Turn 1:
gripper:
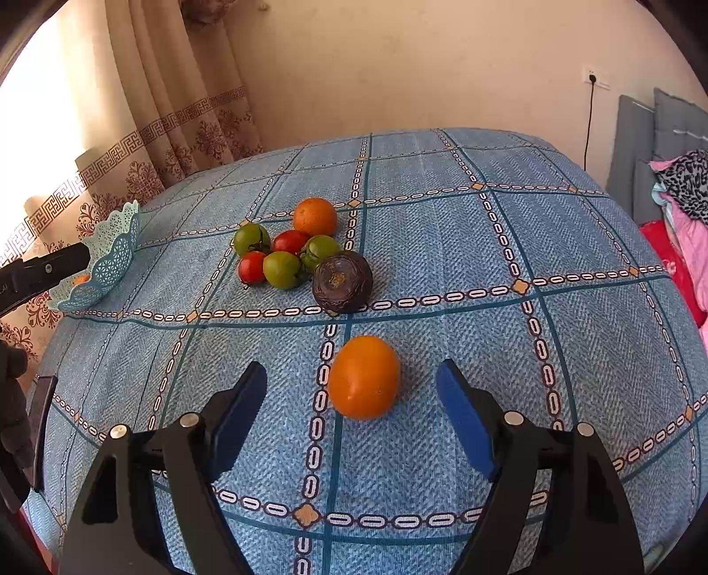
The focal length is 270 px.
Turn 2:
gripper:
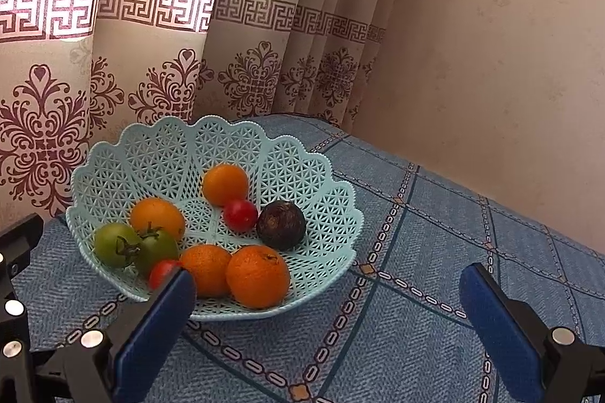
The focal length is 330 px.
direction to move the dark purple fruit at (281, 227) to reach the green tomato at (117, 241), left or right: left
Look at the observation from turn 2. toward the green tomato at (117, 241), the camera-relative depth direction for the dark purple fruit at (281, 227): closer
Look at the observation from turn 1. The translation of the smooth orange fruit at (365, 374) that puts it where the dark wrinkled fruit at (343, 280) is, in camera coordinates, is 11 mm to the left, 43 mm up and 55 mm forward.
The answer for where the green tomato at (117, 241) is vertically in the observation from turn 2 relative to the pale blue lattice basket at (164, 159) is down.
